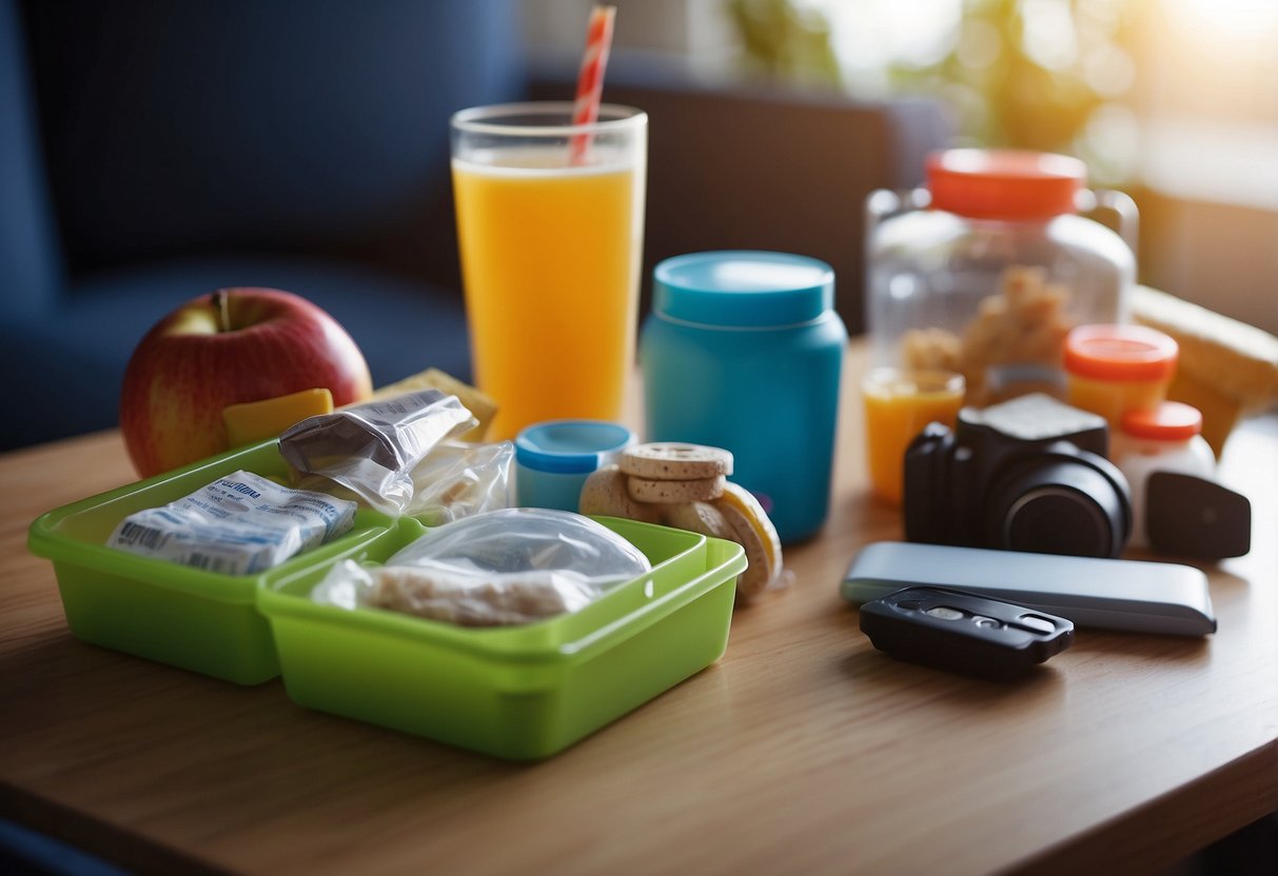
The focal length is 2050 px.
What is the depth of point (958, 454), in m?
0.682
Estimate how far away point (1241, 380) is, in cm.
76.1
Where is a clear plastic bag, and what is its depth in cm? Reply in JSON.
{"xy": [492, 570], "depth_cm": 59.3}
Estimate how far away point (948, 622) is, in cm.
60.5
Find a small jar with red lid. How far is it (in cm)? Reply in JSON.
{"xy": [996, 267], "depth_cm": 84.2}
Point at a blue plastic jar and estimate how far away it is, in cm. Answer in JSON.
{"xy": [749, 372], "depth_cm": 68.8}
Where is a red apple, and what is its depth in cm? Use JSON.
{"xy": [228, 370], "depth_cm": 69.3}
